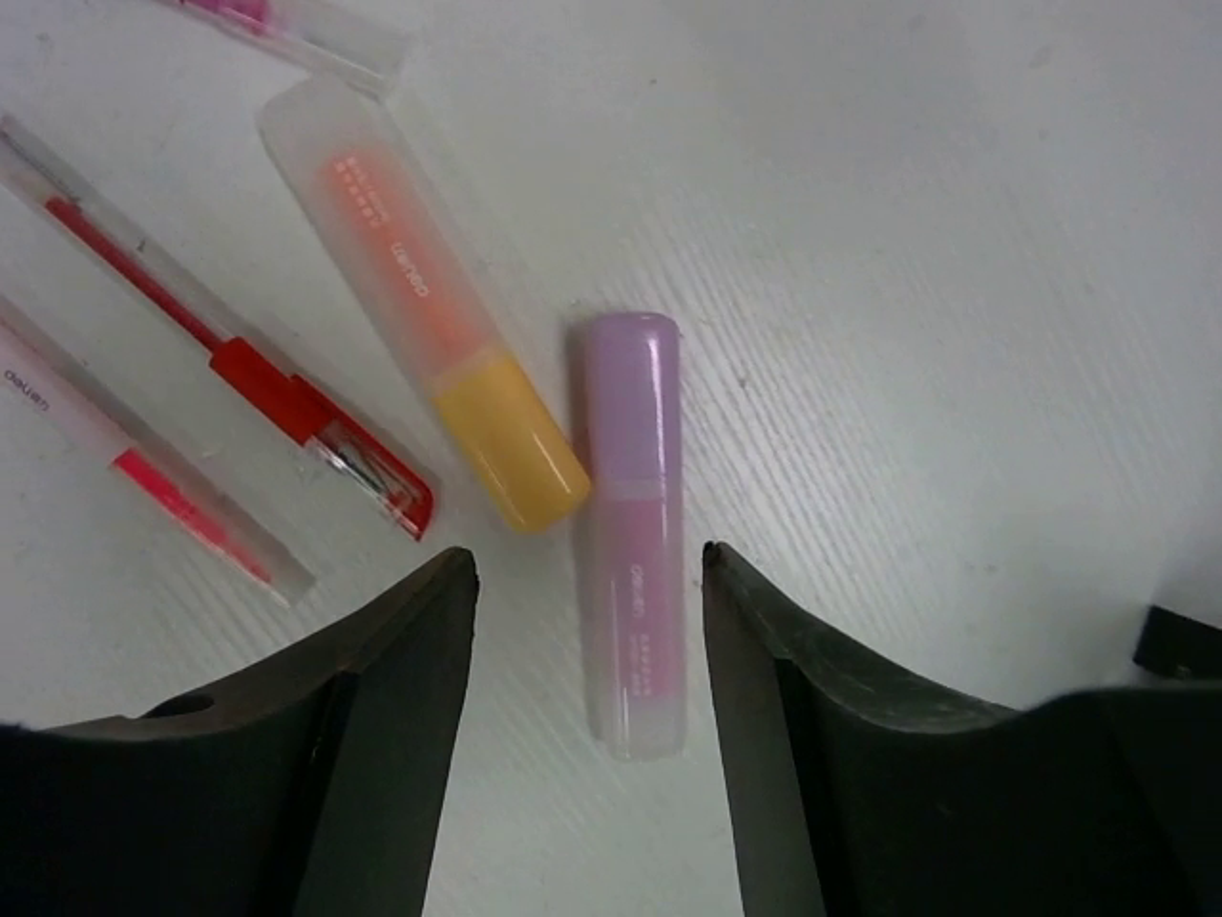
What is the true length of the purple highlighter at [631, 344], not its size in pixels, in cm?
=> 12.3 cm.
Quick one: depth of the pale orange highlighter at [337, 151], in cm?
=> 18.3 cm.
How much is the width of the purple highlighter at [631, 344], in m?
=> 0.024 m.
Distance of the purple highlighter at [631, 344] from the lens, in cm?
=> 18.4 cm.
